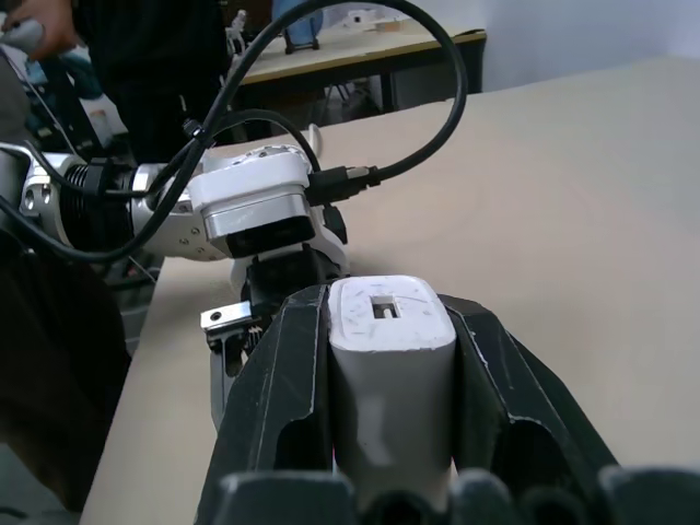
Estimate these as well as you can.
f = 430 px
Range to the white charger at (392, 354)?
It's about 2.7 in away.
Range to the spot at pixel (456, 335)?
It's about 2.9 in away.
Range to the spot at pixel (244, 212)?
It's about 6.7 in away.
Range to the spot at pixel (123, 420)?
It's about 9.2 in away.
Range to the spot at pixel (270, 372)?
It's about 2.5 in away.
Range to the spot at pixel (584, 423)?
It's about 2.4 in away.
